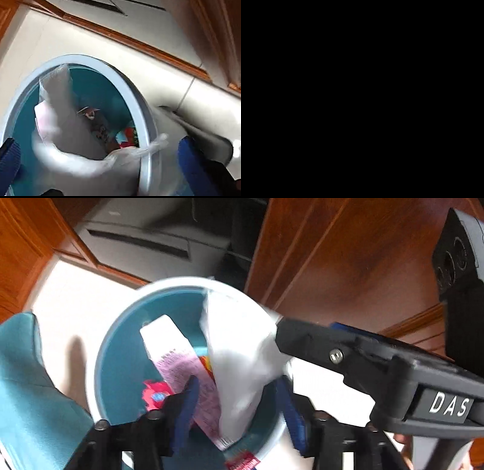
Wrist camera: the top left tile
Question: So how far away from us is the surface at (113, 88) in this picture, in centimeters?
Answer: Somewhere near 27.4 centimeters.

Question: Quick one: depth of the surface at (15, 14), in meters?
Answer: The camera is 1.114 meters from the surface at (15, 14).

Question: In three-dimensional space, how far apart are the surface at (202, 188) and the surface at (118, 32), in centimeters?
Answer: About 56.3 centimeters, straight-line.

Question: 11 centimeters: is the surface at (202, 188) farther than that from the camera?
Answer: no

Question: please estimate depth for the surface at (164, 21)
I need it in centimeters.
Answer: I'd estimate 29.6 centimeters.

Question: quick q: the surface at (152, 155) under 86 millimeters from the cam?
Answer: no

